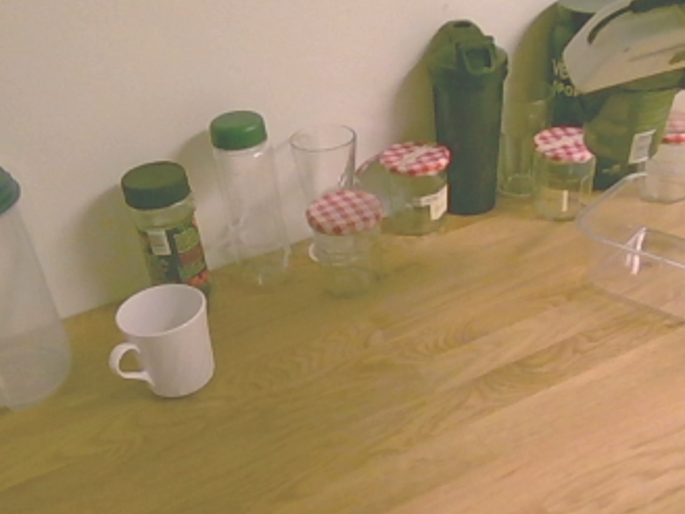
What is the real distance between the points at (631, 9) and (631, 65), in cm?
6.7
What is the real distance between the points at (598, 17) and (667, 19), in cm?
4.9
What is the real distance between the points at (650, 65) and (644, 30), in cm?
6.3
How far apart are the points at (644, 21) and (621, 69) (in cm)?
4.9
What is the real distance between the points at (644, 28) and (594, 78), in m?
0.054
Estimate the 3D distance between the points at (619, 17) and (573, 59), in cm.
6.3
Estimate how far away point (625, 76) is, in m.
0.644
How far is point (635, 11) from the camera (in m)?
0.567
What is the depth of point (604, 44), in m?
0.596
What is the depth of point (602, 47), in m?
0.598
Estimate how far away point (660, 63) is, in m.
0.644
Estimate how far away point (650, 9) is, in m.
0.572
